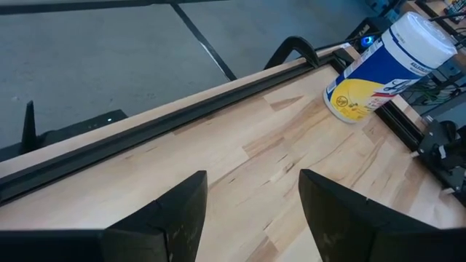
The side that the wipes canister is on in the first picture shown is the right.
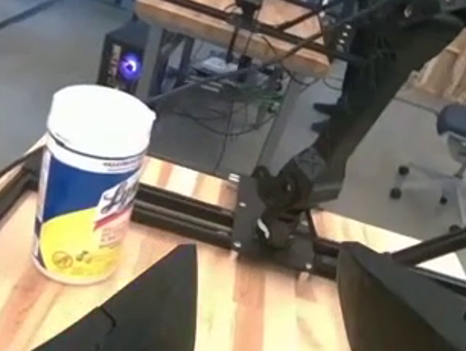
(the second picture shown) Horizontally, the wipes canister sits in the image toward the left.
